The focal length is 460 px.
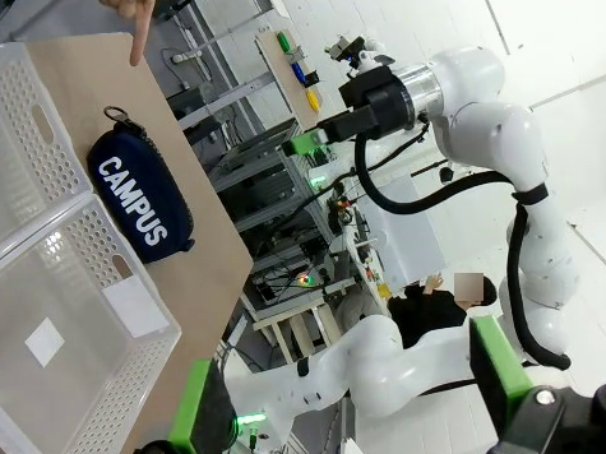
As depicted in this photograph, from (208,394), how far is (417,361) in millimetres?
732

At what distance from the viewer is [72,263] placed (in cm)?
53.7

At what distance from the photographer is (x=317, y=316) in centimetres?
281.7

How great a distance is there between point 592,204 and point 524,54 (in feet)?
4.517

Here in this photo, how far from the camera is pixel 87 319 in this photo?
1.731ft

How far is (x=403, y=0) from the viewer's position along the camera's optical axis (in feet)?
10.072

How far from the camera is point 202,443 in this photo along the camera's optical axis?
11.3 centimetres

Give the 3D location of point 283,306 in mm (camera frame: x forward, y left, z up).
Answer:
(2773, 118, -482)

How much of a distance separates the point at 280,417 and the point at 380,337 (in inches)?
11.47

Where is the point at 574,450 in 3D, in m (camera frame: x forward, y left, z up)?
(0.087, -0.063, -0.054)

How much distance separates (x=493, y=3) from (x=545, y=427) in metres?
3.586

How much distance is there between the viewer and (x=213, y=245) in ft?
3.047

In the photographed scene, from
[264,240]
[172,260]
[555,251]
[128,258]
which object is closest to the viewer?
[128,258]

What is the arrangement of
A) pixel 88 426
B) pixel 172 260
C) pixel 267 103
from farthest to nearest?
1. pixel 267 103
2. pixel 172 260
3. pixel 88 426

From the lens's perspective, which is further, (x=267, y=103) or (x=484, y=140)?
(x=267, y=103)

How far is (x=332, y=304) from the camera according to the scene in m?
2.954

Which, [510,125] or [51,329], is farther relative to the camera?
[510,125]

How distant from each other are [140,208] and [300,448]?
877 millimetres

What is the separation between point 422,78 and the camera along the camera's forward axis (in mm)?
586

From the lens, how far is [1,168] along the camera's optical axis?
0.467 meters

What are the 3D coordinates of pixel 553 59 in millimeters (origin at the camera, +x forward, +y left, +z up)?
(3020, -1902, 1284)

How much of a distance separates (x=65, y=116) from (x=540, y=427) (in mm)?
701

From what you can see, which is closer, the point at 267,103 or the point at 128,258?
the point at 128,258
